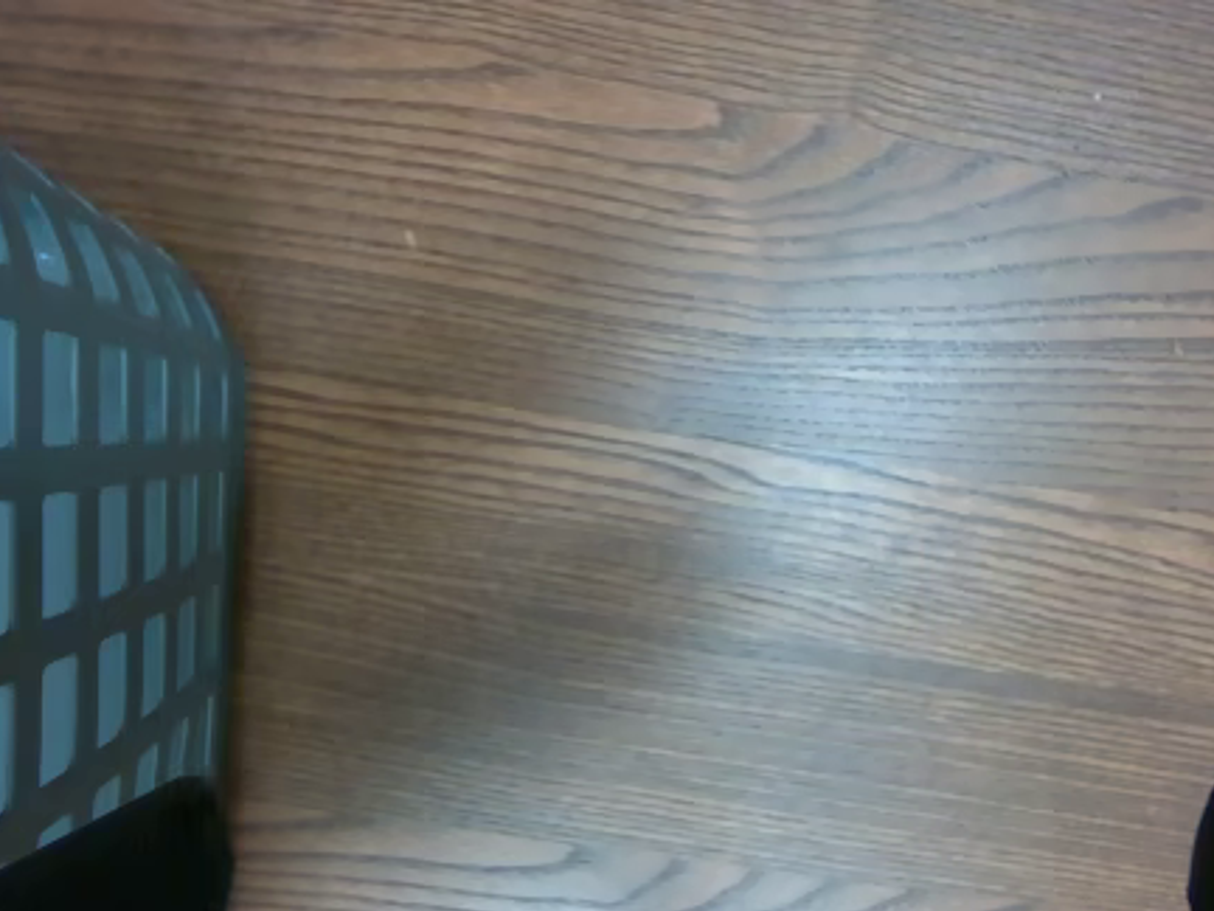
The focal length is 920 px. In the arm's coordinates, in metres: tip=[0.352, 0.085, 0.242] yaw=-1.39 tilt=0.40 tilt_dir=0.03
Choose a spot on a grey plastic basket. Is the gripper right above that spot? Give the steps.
Grey plastic basket: pixel (23, 378)
Going straight down, the gripper lands at: (652, 561)
Error right in the image ≈ -0.127 m
Error up in the image ≈ 0.054 m
Image right, in the arm's axes = (cos(yaw), sin(yaw)) = (cos(-1.39), sin(-1.39)) = (0.180, -0.984)
Image up, in the arm's axes = (-sin(yaw), cos(yaw)) = (0.984, 0.180)
Move = error right * image right + error up * image up = -0.127 * (0.180, -0.984) + 0.054 * (0.984, 0.180) = (0.030, 0.135) m
Target = tip + move = (0.352, 0.085) + (0.030, 0.135) = (0.382, 0.220) m
Length of the move = sqrt(0.030^2 + 0.135^2) = 0.138 m
Lined up (within 0.02 m)? 0.138 >= 0.02, so no
